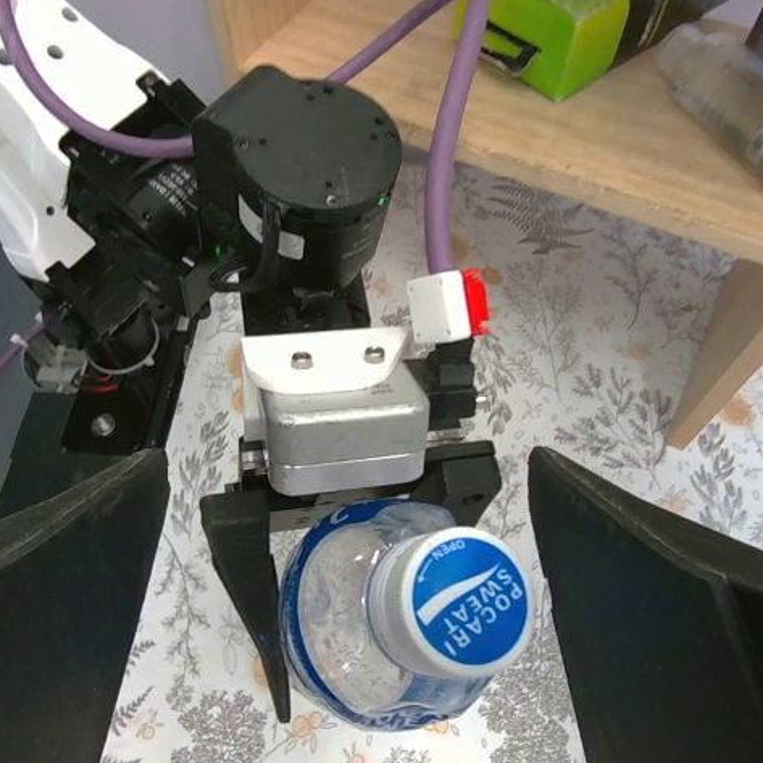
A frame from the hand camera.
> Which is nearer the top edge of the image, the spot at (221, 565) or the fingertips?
The fingertips.
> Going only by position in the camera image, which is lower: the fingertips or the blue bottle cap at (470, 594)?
The blue bottle cap at (470, 594).
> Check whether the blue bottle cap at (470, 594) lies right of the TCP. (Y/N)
Y.
